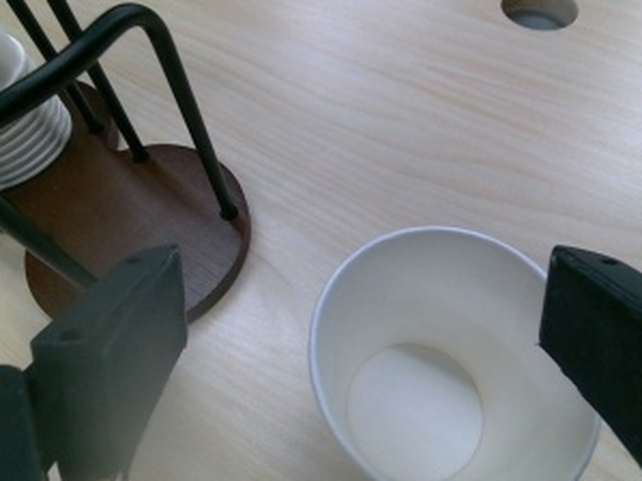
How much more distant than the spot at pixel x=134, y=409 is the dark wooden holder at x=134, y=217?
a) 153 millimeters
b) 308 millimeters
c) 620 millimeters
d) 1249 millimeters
a) 153 millimeters
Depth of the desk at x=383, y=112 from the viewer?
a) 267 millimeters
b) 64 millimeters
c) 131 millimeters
a) 267 millimeters
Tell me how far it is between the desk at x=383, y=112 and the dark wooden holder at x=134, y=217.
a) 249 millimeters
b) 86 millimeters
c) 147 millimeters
c) 147 millimeters
